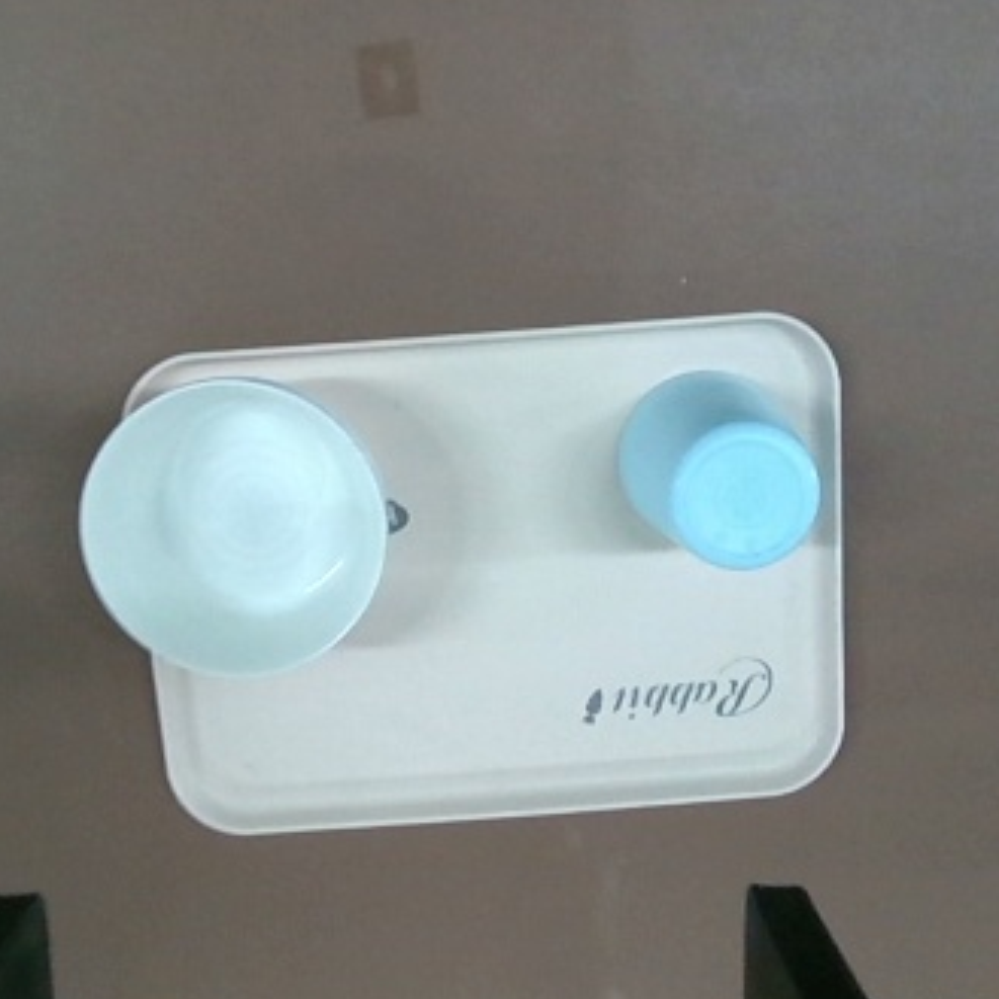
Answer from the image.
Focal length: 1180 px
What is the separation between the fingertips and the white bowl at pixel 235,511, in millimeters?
Approx. 351 mm
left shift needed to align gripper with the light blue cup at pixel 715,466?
No
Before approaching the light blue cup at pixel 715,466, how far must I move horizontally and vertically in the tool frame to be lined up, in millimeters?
Right by 96 mm and up by 39 mm
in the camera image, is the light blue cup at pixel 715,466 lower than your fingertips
No
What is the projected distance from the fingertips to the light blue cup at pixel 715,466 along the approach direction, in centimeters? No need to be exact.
Approx. 27 cm
